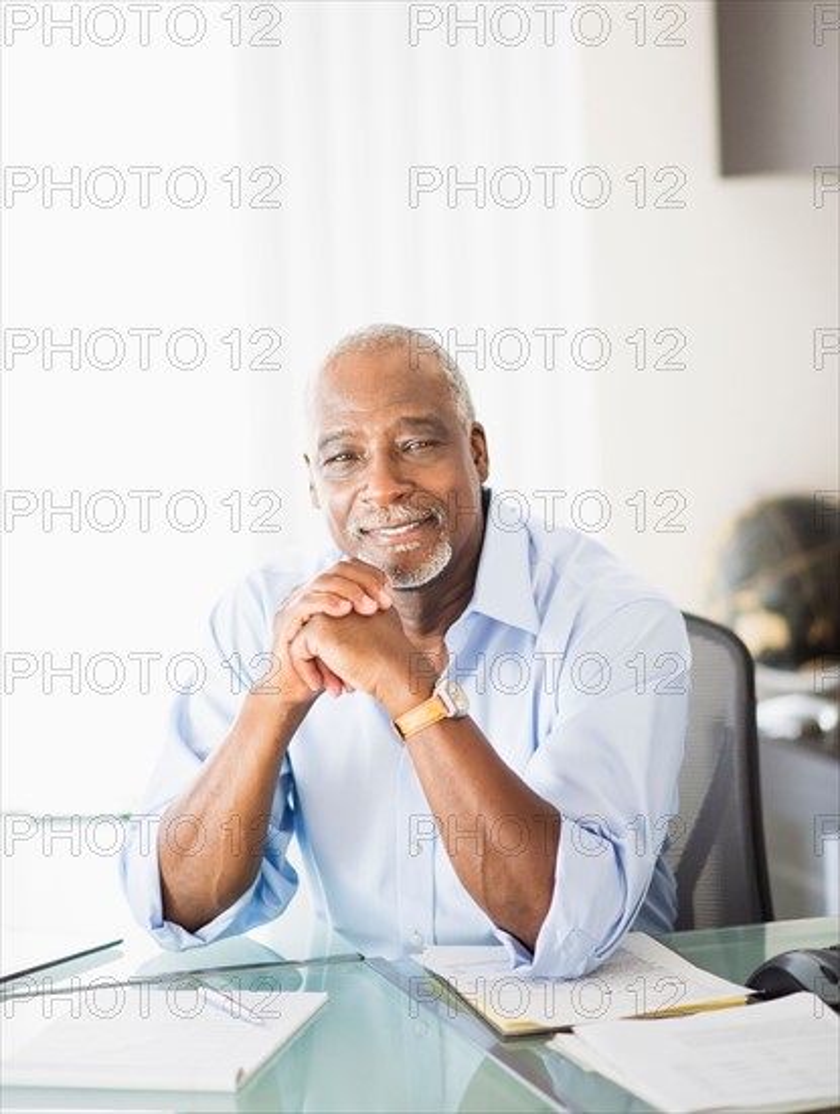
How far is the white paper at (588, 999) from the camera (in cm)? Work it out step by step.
Opposite edges: (419, 959), (747, 1001)
Actual size ≈ 28.9 cm
Size in pixels = √((747 − 419)² + (1001 − 959)²) = 331 px
Focal length ≈ 1520 px
Distance = focal length × actual size ÷ size in pixels = 1520 × 28.9 ÷ 331 = 132.7 cm
